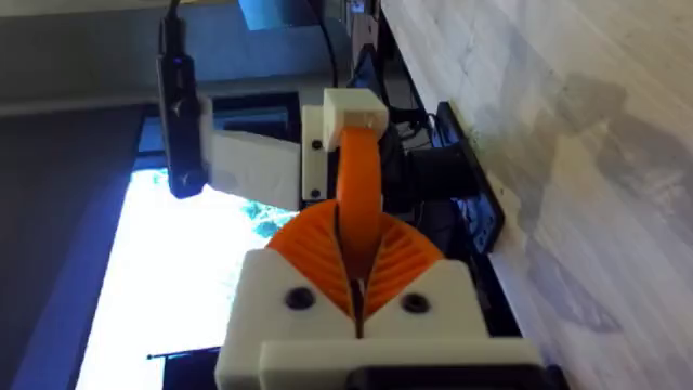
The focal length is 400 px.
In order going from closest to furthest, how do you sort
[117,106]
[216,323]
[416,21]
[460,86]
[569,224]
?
1. [569,224]
2. [460,86]
3. [416,21]
4. [216,323]
5. [117,106]

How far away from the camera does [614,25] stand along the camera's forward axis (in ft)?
0.775

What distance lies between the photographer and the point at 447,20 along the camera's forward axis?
0.490 m

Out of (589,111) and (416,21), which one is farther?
(416,21)

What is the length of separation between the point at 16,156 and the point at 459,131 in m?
3.690

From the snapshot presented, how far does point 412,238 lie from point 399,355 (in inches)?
2.72

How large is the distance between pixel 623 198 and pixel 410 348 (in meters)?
0.205

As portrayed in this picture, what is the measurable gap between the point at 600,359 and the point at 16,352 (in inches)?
110.68

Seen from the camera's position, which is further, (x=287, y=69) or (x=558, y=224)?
(x=287, y=69)

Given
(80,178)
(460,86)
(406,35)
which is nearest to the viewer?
(460,86)

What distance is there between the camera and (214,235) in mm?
2715

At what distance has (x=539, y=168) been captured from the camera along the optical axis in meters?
0.330

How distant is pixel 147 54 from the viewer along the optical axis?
3369 mm

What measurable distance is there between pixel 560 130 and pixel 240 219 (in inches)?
106.17

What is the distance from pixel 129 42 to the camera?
3.277 m

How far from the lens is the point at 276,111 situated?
356.6cm

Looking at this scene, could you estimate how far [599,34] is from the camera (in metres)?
0.249

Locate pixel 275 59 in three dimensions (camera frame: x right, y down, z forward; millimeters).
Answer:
(-695, -1209, 3655)

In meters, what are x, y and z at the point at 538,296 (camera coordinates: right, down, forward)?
(0.168, 0.095, 0.353)

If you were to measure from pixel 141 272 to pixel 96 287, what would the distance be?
25.7 centimetres

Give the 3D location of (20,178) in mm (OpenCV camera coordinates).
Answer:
(-2417, -85, 2887)

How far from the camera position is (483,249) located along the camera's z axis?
429mm

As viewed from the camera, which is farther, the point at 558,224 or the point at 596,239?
the point at 558,224
